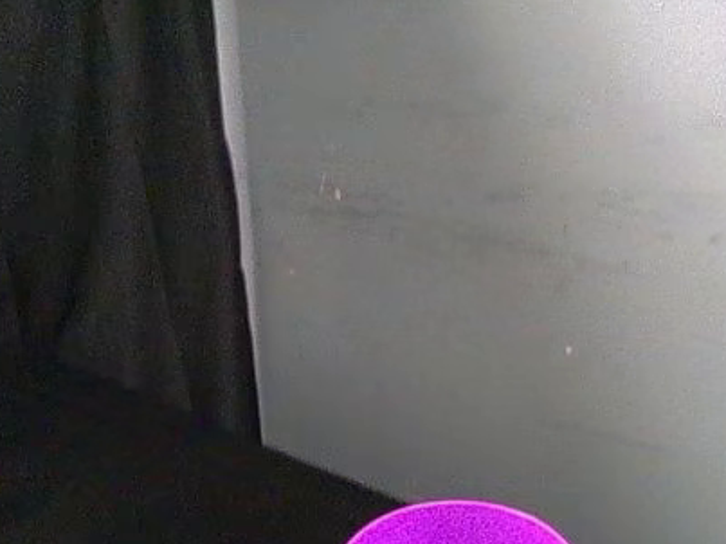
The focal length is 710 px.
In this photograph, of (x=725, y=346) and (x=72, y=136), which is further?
(x=72, y=136)

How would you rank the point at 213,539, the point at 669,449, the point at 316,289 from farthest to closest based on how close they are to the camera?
1. the point at 316,289
2. the point at 669,449
3. the point at 213,539

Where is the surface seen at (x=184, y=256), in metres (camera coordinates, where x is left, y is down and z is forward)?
(0.236, -0.019, 0.962)

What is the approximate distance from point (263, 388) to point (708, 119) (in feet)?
2.308

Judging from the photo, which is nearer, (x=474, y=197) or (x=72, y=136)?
(x=474, y=197)

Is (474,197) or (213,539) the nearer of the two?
(213,539)

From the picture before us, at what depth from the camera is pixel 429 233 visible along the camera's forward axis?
32.50 inches

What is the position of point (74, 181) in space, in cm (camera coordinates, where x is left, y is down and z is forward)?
(34.7, -10.8, 88.8)

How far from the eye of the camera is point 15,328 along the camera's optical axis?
2.876ft

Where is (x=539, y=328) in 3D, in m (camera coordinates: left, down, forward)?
(-0.192, 0.062, 0.761)

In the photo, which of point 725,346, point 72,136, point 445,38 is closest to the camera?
point 725,346

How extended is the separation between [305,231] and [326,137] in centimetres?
12.8

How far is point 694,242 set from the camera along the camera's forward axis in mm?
644

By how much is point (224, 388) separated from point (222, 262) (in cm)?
18.2

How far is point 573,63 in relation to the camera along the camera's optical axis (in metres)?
0.687

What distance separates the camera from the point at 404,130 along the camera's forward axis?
822 millimetres

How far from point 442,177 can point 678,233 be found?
26.3 cm

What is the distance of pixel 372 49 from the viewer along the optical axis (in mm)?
830

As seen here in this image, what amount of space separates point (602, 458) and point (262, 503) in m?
0.393

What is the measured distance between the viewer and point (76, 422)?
0.683 meters

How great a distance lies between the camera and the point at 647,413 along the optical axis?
702 millimetres

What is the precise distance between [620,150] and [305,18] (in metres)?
0.422

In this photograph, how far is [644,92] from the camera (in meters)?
0.650
